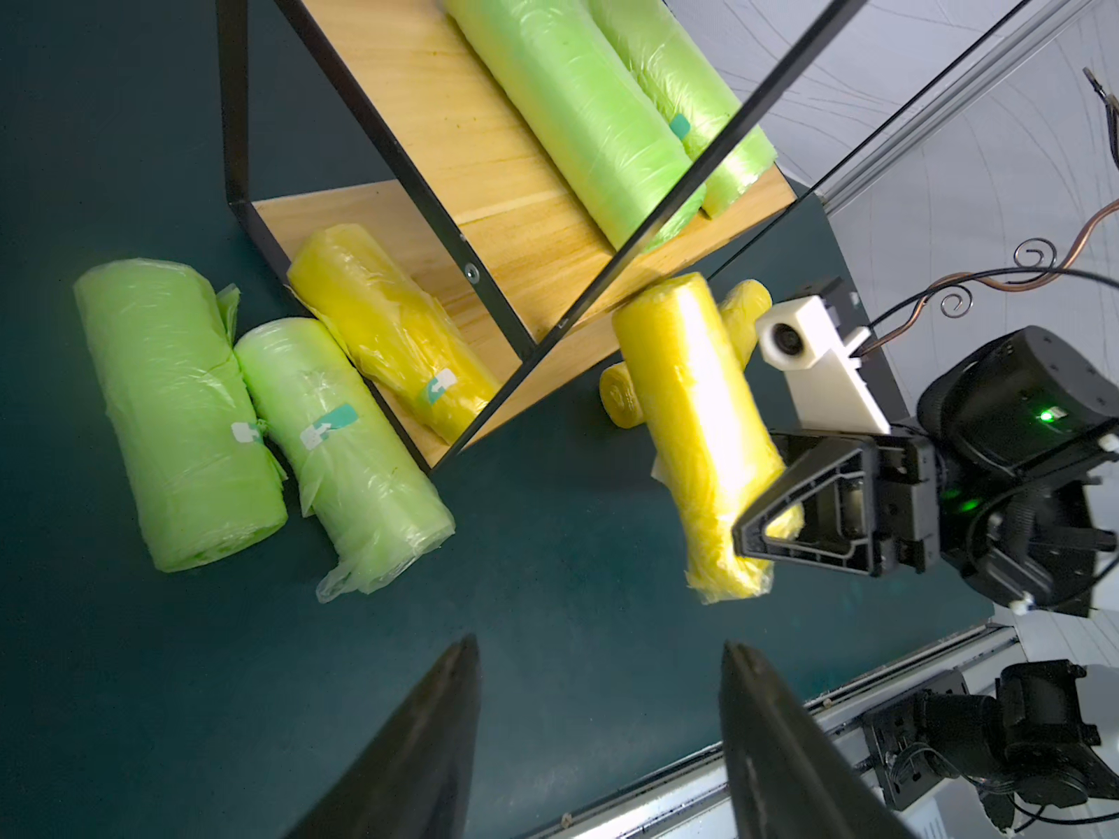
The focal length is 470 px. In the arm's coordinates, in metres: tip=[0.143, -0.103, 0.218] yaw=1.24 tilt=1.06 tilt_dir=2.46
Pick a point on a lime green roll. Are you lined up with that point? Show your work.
Lime green roll: at (202, 470)
Where the gripper would land if lowered straight down: (397, 673)
Gap right in the picture: about -0.104 m
Gap up in the picture: about 0.073 m
Picture right, in the arm's axes = (cos(yaw), sin(yaw)) = (cos(1.24), sin(1.24)) = (0.325, 0.946)
Picture up, in the arm's axes = (-sin(yaw), cos(yaw)) = (-0.946, 0.325)
Move = gap right * picture right + gap up * picture up = -0.104 * (0.325, 0.946) + 0.073 * (-0.946, 0.325) = (-0.103, -0.075) m
Target = tip + move = (0.143, -0.103) + (-0.103, -0.075) = (0.040, -0.178) m
Distance to move = sqrt((-0.103)^2 + (-0.075)^2) = 0.127 m
Lined up (within 0.02 m)? 0.127 >= 0.02, so no
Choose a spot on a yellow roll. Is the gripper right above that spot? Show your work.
Yellow roll: at (398, 336)
Where the gripper would land if lowered straight down: (397, 673)
Gap right in the picture: about -0.042 m
Gap up in the picture: about 0.155 m
Picture right, in the arm's axes = (cos(yaw), sin(yaw)) = (cos(1.24), sin(1.24)) = (0.325, 0.946)
Picture up, in the arm's axes = (-sin(yaw), cos(yaw)) = (-0.946, 0.325)
Move = gap right * picture right + gap up * picture up = -0.042 * (0.325, 0.946) + 0.155 * (-0.946, 0.325) = (-0.160, 0.011) m
Target = tip + move = (0.143, -0.103) + (-0.160, 0.011) = (-0.017, -0.092) m
Distance to move = sqrt((-0.160)^2 + 0.011^2) = 0.160 m
Lined up (within 0.02 m)? 0.160 >= 0.02, so no
